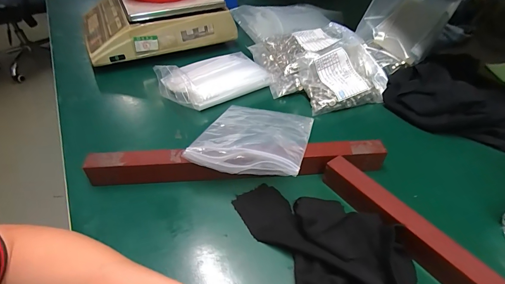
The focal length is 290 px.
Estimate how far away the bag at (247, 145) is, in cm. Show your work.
Edge pixels: (182, 152), (300, 169)
Physical size ~ 17.5 cm
Apparent size = sqrt((300 - 182)**2 + (169 - 152)**2) = 119 px
Distance from the camera = focal length * physical size / apparent size = 290 * 17.5 / 119 = 42.6 cm
